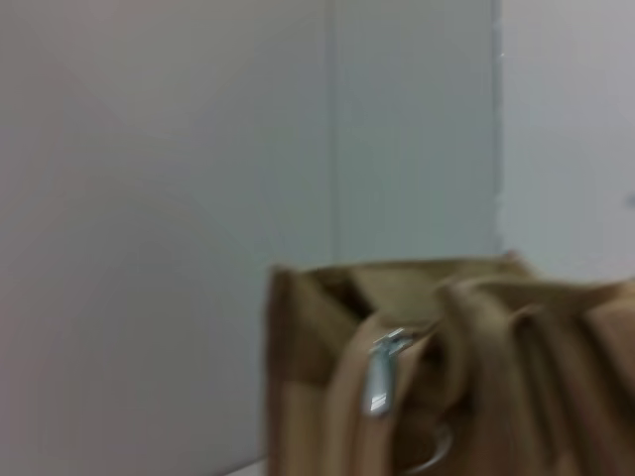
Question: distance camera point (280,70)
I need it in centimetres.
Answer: 61 centimetres

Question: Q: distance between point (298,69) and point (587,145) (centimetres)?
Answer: 51 centimetres

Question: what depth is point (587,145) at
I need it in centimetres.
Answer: 91 centimetres

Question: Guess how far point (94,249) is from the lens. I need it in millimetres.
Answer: 470 millimetres

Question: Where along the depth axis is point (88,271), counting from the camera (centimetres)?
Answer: 47 centimetres

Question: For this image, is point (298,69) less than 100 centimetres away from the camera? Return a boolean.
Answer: true

